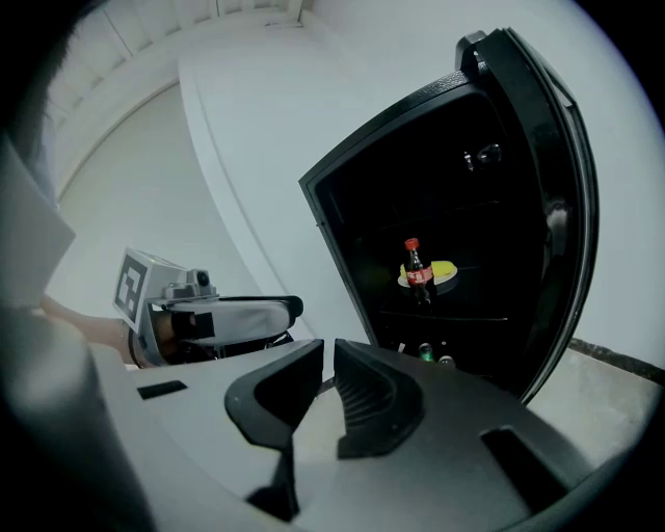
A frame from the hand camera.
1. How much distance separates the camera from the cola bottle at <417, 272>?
12.4 in
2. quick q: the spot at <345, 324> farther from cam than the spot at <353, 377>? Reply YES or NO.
YES
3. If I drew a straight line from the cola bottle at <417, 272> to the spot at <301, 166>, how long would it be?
27.2 in
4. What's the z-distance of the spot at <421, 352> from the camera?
20.6 in
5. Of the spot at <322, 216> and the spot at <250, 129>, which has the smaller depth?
the spot at <322, 216>
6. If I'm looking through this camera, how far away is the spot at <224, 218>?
23.8 in
